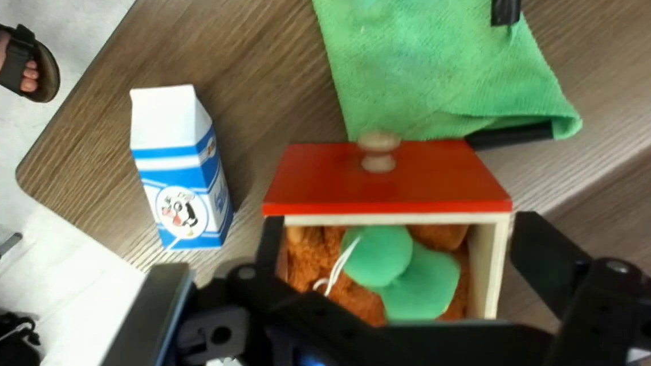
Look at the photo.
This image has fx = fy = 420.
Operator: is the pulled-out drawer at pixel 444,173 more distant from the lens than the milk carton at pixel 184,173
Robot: No.
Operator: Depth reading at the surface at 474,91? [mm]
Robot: 245 mm.
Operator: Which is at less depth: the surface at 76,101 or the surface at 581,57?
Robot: The surface at 581,57.
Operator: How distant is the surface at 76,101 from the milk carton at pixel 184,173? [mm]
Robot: 98 mm.
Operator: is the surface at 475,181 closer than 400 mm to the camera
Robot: Yes.
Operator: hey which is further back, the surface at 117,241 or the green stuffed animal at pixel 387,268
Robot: The surface at 117,241.
